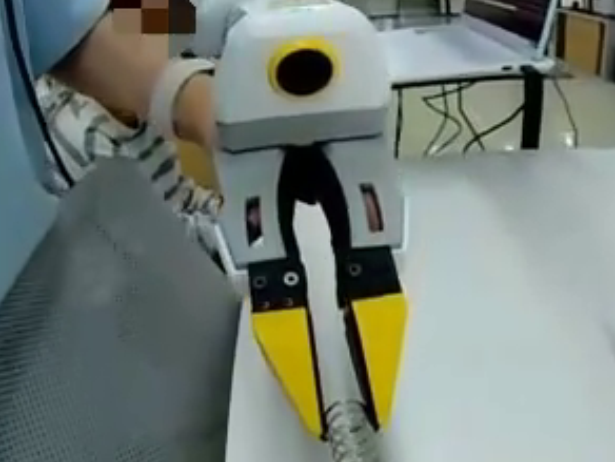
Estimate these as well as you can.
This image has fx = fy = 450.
Compared with the spot at pixel (601, 24), is the spot at pixel (466, 197) closer to the camera? Answer yes or no.
yes
Range to the spot at pixel (243, 121)?
~0.187 metres
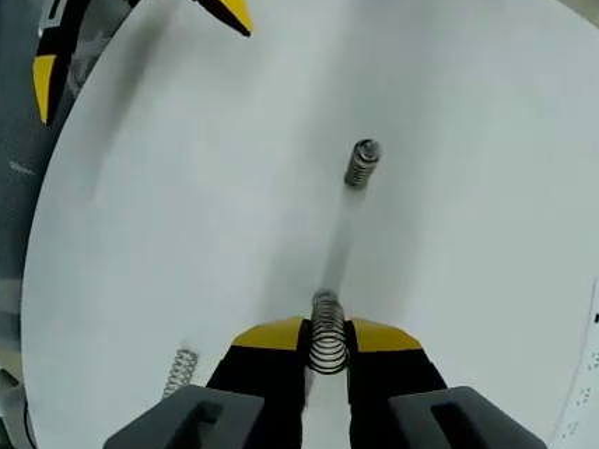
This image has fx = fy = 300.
Compared with the spot at pixel (304, 266), is the spot at pixel (170, 31) closer to the camera? Answer yes or no.
no
Range to the spot at pixel (368, 242)?
~0.200 metres
